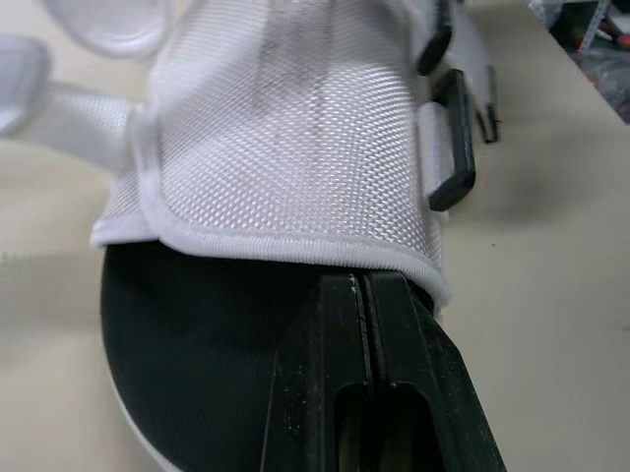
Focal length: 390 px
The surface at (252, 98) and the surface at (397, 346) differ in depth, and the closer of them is the surface at (397, 346).
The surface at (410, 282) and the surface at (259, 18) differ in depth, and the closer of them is the surface at (410, 282).
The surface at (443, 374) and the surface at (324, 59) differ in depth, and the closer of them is the surface at (443, 374).
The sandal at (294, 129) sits 10 centimetres from the camera.
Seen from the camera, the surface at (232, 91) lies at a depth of 11 centimetres.
